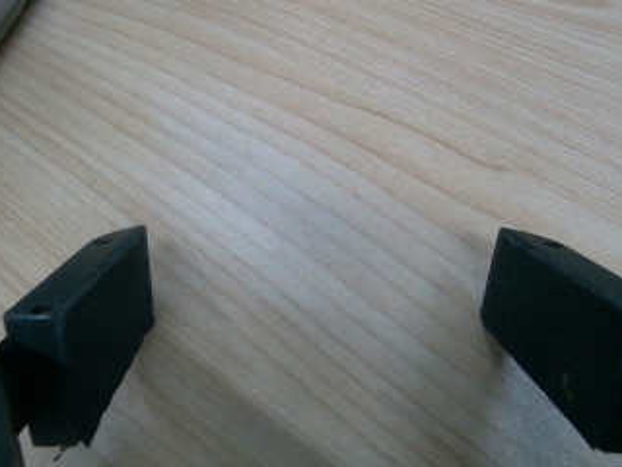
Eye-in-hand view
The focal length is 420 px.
further back: pixel column 210, row 143 or pixel column 372, row 427 - pixel column 210, row 143
sensor-to-pixel column 416, row 431 distance - 4 inches
pixel column 267, row 104 depth (from camera) - 5 inches
